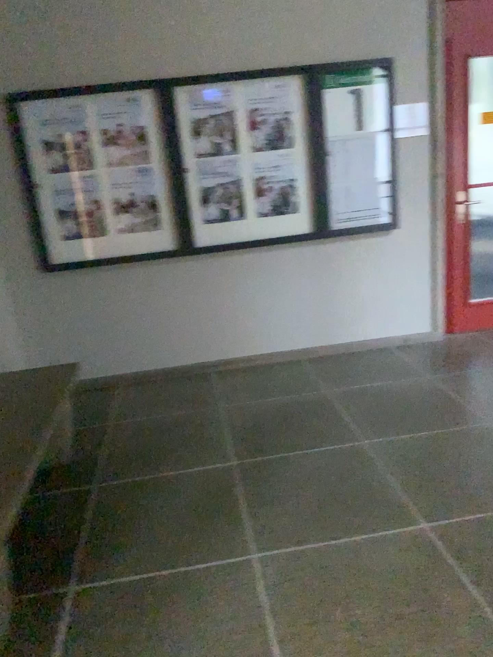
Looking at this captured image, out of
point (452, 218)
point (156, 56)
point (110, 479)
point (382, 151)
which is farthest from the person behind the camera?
point (452, 218)

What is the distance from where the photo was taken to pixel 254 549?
6.85 ft

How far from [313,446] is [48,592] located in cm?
138

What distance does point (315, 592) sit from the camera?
185cm

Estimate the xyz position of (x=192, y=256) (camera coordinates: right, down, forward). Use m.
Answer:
(-0.37, -0.46, 3.85)

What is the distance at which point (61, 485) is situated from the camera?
8.73 feet

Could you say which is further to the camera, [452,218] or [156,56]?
[452,218]

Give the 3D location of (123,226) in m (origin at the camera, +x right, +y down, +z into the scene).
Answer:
(-0.82, -0.64, 3.69)

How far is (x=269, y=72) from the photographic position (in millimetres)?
3590

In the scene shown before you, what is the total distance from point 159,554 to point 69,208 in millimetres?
2384

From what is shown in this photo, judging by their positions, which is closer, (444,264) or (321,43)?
(321,43)

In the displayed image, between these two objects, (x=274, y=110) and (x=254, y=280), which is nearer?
(x=274, y=110)

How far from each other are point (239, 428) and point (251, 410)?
23cm

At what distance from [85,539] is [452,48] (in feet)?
12.5

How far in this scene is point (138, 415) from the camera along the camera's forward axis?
11.0 feet

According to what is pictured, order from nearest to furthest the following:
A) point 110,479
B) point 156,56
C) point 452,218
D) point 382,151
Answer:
point 110,479, point 156,56, point 382,151, point 452,218

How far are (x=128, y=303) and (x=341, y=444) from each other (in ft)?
6.05

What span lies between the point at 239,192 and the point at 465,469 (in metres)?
2.28

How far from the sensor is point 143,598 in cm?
190

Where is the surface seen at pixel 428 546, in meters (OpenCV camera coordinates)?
(0.67, 0.83, 2.01)

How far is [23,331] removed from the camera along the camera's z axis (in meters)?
3.76

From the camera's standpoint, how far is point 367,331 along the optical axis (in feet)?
13.7

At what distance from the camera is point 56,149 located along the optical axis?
138 inches
